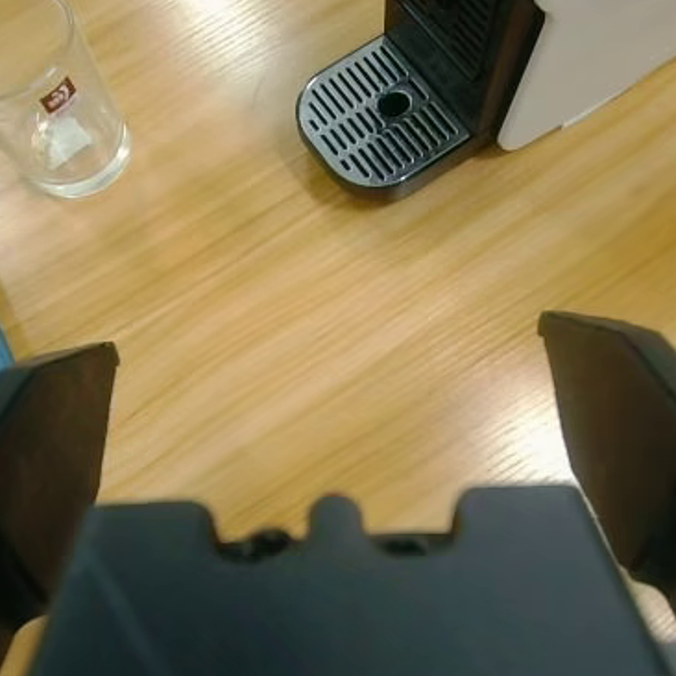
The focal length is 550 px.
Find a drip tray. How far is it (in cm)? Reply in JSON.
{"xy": [374, 119], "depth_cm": 30.6}
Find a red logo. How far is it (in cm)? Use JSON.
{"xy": [61, 95], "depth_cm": 25.7}
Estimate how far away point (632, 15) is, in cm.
25.6
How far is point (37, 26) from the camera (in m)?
0.284
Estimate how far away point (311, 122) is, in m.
0.306
